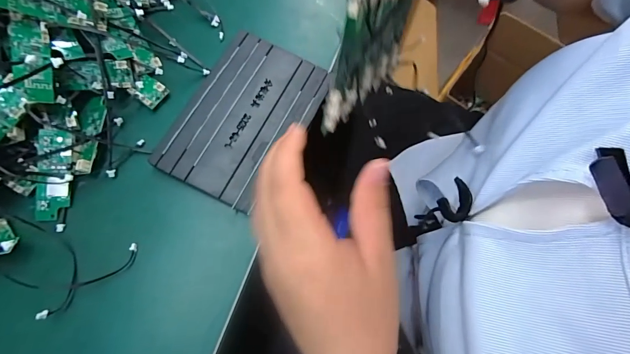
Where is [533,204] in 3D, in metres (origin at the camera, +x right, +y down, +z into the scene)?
(0.131, 0.016, 0.202)

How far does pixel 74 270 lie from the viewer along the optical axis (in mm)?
253

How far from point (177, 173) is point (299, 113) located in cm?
11.4

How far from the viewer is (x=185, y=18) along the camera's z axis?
12.94 inches

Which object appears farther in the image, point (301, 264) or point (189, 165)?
point (189, 165)

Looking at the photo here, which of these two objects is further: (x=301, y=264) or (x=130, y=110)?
(x=130, y=110)

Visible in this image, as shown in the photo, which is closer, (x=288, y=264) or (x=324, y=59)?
(x=288, y=264)

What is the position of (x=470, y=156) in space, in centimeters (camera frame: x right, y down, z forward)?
(12.9, -1.7, 28.0)

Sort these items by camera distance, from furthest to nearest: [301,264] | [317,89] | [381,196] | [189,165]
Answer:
[317,89] > [189,165] > [381,196] > [301,264]

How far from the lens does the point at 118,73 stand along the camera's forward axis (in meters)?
0.286

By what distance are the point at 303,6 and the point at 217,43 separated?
0.099 meters

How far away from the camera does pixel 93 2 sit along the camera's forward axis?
26.9cm

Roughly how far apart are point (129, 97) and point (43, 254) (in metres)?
0.140

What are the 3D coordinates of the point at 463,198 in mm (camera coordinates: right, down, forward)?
(104, 15, 237)

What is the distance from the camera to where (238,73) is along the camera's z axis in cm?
30.2

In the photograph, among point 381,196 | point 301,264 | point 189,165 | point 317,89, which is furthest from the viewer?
point 317,89

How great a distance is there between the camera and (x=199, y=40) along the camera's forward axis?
1.054 ft

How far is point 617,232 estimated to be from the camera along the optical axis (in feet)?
0.536

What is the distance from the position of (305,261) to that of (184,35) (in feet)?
0.844

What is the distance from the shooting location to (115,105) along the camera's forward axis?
28.8 cm

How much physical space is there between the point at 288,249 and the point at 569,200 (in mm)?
158

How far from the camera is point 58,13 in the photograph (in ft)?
0.837

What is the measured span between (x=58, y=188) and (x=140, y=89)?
0.334 feet
